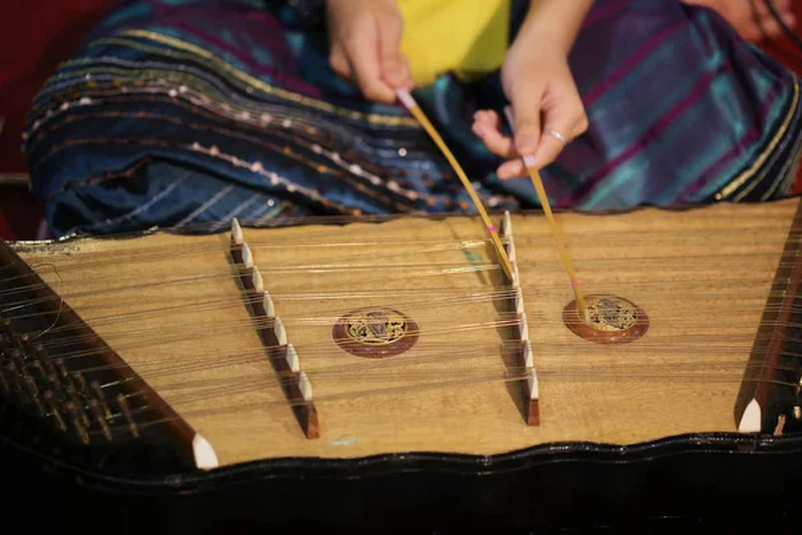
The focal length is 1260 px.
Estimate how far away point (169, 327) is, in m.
1.304
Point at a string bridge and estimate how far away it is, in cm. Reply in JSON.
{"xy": [273, 335], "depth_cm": 127.3}
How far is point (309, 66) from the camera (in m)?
1.704
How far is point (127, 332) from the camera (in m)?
1.295
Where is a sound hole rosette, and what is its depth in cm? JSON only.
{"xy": [607, 320], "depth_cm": 131.2}
